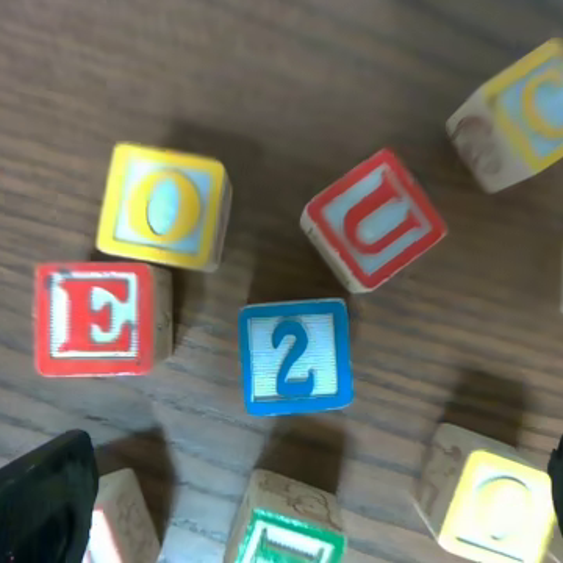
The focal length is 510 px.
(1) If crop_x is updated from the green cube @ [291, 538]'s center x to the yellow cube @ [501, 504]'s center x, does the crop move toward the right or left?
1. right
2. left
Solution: 1
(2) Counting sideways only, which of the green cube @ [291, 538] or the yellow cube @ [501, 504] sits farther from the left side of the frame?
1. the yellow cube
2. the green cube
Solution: 1
